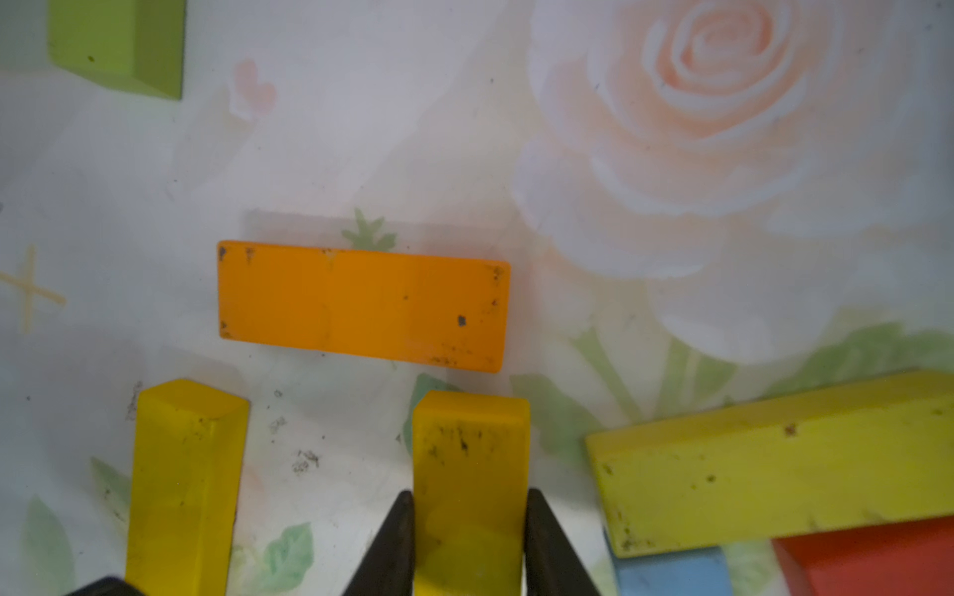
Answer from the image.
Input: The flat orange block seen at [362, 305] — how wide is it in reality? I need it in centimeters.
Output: 2.8 cm
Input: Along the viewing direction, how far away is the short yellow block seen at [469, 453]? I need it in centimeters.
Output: 8.3 cm
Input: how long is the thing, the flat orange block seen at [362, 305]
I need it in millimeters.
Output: 87 mm
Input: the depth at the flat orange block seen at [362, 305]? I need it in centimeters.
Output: 9.5 cm
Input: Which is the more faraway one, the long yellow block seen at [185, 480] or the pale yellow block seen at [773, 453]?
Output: The long yellow block
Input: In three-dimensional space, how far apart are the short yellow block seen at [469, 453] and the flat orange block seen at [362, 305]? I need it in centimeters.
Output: 4.8 cm
